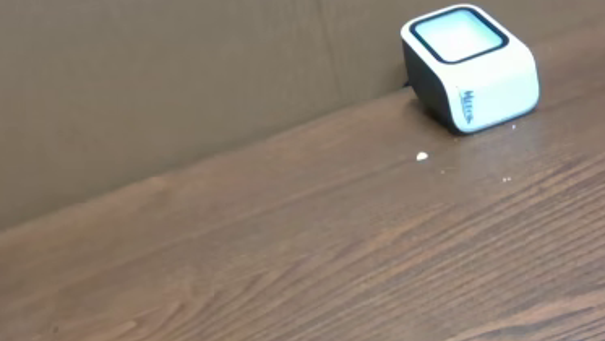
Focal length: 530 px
Which object has the greater depth, the point at (244, 255) or the point at (330, 340)?
A) the point at (330, 340) B) the point at (244, 255)
Answer:
B
Between the point at (261, 185) and the point at (523, 181), what's the distance?
A) 239 mm B) 113 mm C) 504 mm
Answer:
A
Who's farther from the camera here, the point at (562, 244) or the point at (261, 185)?
A) the point at (562, 244) B) the point at (261, 185)
Answer:
B
Measure how far the point at (599, 132) and the point at (67, 122) are from each other.
A) 281 mm B) 543 mm
Answer:
B
The point at (599, 132) vs the point at (67, 122), which is nearer the lens?
A) the point at (599, 132) B) the point at (67, 122)
Answer:
A
What depth does the camera see the point at (523, 181) at?
A) 218 mm B) 426 mm C) 832 mm D) 1625 mm
Answer:
B
Distance between the point at (562, 244) and the point at (244, 255) please
A) 561 mm B) 362 mm C) 233 mm D) 150 mm
Answer:
C
